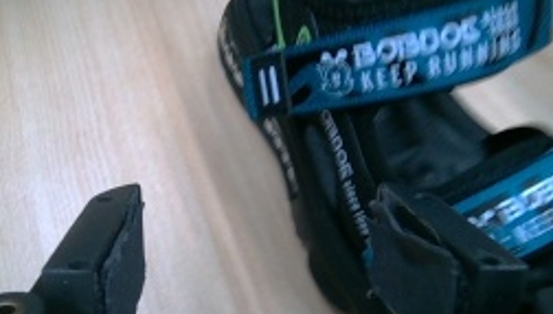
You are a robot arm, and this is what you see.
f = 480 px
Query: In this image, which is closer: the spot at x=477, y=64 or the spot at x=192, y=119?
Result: The spot at x=477, y=64
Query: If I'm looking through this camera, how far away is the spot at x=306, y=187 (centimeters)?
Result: About 16.1 cm
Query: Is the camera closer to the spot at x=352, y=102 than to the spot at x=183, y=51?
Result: Yes
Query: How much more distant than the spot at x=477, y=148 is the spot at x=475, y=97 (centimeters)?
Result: About 5.5 cm
